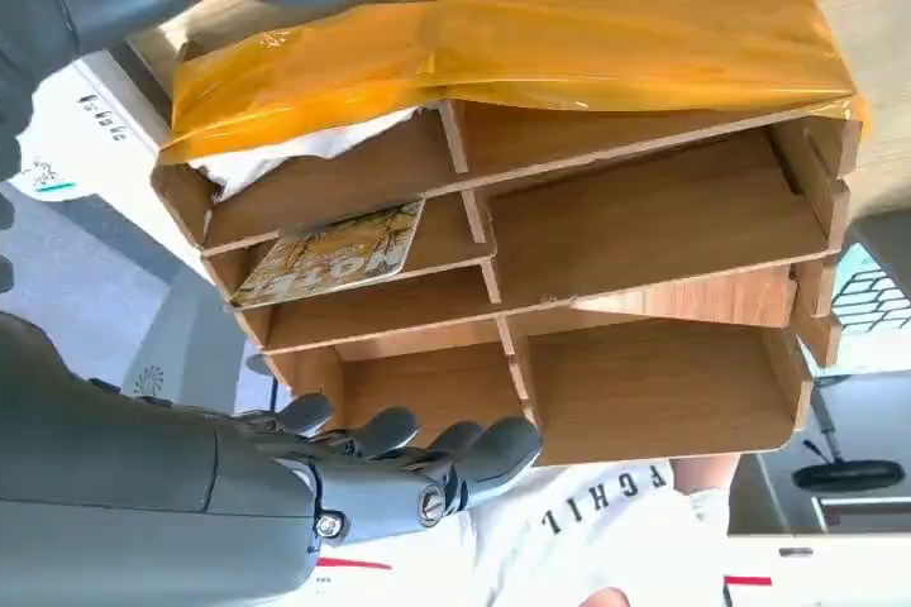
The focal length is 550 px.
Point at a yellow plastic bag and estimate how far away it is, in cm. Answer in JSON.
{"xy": [499, 56], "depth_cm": 15.0}
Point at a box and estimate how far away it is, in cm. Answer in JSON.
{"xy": [662, 378], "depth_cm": 23.4}
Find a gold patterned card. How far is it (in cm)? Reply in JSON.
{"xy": [332, 254], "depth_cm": 16.1}
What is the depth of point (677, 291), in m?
0.204
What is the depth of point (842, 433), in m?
2.220
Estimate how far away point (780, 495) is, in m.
2.140
